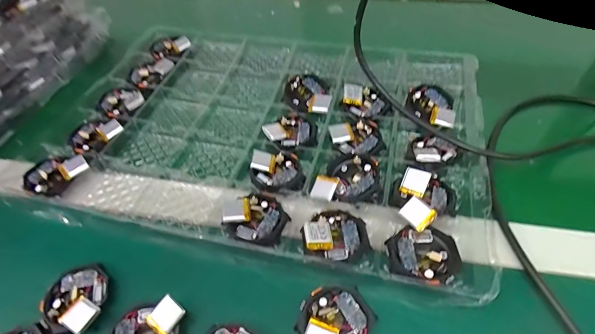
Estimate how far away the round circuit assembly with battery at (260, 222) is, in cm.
30.5
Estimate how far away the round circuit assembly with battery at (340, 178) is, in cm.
32.3
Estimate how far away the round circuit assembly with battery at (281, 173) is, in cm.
33.5
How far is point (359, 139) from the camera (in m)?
0.355
